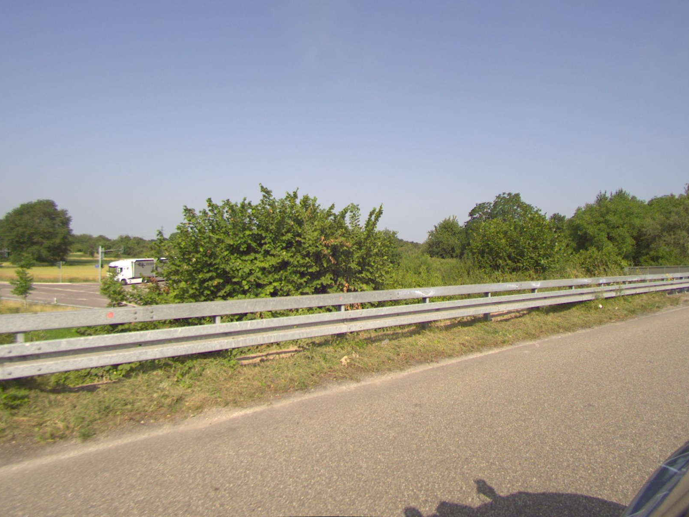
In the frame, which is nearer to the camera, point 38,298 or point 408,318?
point 408,318

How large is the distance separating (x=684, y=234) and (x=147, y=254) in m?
52.8

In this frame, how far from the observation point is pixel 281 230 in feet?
33.7

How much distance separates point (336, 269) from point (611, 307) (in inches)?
305

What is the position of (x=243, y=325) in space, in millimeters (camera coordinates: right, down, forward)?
(-2194, 1387, 9158)

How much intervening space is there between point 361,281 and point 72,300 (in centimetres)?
5609

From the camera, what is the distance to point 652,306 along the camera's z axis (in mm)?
12851

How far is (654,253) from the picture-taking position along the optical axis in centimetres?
4703

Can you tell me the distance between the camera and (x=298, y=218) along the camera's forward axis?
9.87m

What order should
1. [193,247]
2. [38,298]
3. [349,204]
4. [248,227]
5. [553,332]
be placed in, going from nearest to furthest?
[553,332] → [193,247] → [248,227] → [349,204] → [38,298]

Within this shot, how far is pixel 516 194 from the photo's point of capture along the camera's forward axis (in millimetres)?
79863

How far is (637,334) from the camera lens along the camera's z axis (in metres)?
8.66

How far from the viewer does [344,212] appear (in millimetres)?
11414

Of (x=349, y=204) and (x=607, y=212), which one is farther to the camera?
(x=607, y=212)

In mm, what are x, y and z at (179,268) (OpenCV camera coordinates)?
(-3572, 196, 9117)

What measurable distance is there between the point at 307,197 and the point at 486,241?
8.03 m

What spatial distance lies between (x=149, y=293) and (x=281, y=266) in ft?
9.90

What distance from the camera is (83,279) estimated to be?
74126mm

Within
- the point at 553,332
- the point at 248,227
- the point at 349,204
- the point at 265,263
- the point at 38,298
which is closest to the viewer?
the point at 553,332

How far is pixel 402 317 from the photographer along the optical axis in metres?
6.99

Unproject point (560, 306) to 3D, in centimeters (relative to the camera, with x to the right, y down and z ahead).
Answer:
(558, 118, 1131)

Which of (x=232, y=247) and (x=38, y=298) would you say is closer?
(x=232, y=247)

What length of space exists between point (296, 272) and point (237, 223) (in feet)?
6.69
